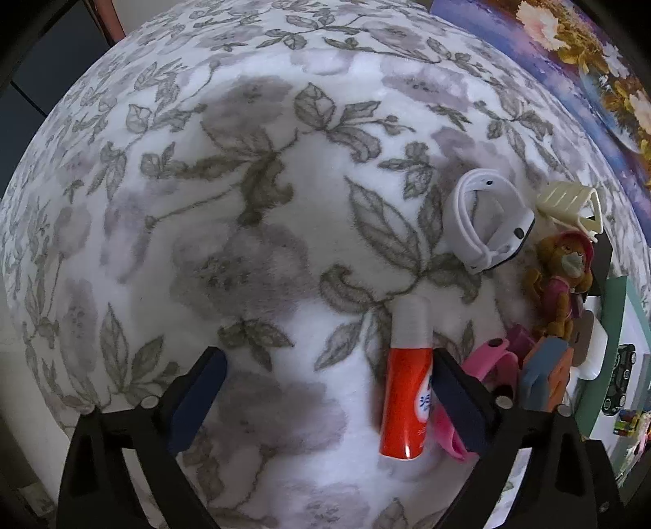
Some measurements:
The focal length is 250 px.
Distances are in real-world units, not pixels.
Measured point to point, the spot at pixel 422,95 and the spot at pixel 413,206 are 10.2 cm apart.
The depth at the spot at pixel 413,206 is 12.4 cm.
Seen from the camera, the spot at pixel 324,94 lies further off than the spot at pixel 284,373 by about 2.3 cm.
